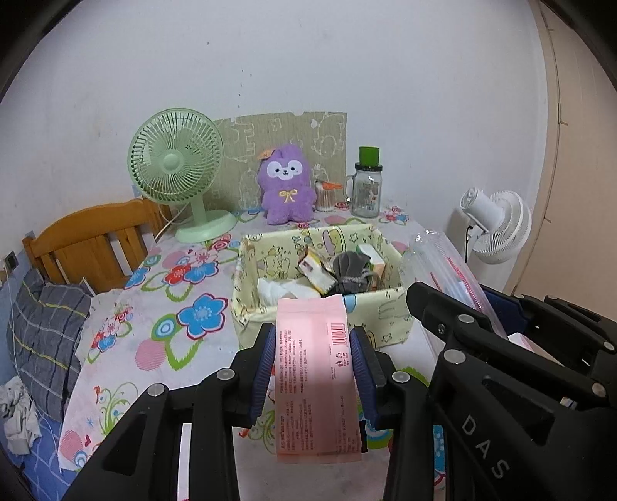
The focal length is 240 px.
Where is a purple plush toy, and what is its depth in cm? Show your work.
Position in the image: (286, 184)
Edges: (260, 188), (311, 180)
Span in the image = √((311 − 260)² + (188 − 180)²) = 52 px
Physical span ≈ 13.1 cm
Depth = focal length × physical span ÷ span in the image = 240 × 13.1 ÷ 52 = 60.5 cm
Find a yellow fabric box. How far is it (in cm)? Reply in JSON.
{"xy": [390, 308], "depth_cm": 23.2}
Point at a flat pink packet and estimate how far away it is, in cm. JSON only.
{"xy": [314, 377], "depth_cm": 10.3}
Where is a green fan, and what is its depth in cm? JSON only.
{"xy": [176, 169], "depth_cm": 38.8}
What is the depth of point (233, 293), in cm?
22.5
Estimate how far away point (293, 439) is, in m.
0.09
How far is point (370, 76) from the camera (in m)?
0.51
